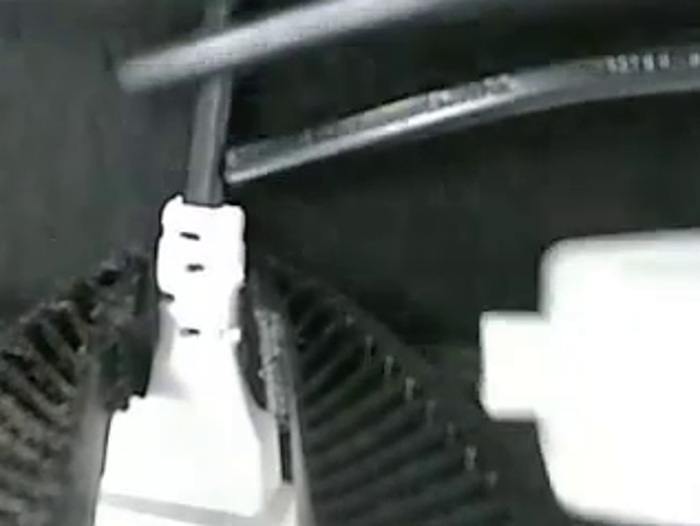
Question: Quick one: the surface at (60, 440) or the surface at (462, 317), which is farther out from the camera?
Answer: The surface at (462, 317).

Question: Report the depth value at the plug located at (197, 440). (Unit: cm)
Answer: Approx. 12.6 cm.

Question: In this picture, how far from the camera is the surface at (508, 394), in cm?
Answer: Approx. 12.9 cm.

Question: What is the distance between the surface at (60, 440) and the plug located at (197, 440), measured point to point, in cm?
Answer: Approx. 3.1 cm.

